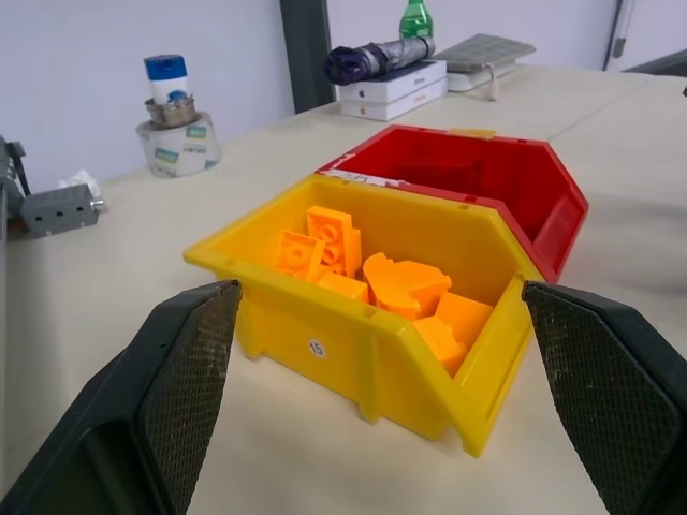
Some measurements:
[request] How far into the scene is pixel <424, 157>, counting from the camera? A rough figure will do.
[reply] 370 mm.
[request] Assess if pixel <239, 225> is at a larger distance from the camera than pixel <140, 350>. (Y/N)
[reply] Y
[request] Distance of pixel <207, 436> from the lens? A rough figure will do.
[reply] 80 mm.
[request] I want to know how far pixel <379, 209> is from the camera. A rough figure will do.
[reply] About 280 mm.
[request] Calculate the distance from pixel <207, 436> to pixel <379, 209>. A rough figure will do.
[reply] It comes to 216 mm.
